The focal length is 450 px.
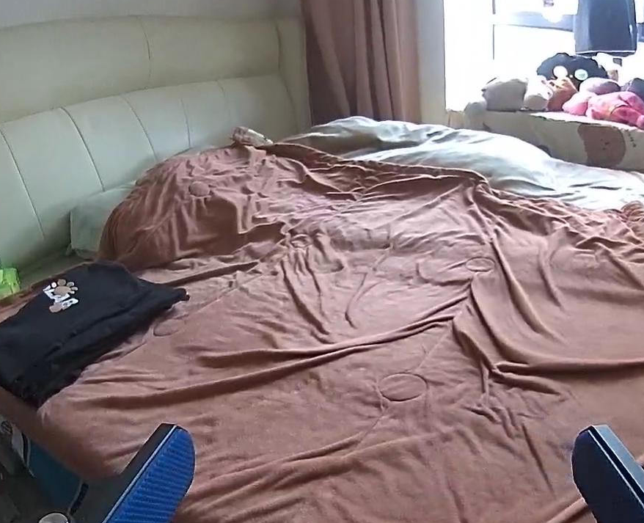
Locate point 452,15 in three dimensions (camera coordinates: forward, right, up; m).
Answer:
(1.933, 0.575, 1.183)

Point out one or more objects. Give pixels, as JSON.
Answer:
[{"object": "brown blanket", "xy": [389, 362]}]

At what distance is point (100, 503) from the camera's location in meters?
0.076

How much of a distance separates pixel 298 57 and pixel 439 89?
0.708 metres

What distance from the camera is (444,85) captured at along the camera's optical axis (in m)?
1.950

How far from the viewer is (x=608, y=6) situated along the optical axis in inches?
64.82

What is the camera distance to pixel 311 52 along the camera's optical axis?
2137 millimetres

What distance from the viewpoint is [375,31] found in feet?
6.407

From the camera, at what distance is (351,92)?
208.2 centimetres

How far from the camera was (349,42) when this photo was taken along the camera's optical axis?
79.66 inches

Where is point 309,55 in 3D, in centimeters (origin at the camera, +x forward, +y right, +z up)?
(214.9, -8.4, 101.9)

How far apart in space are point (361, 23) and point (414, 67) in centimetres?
32.2

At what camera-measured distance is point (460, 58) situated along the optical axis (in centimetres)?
201.7
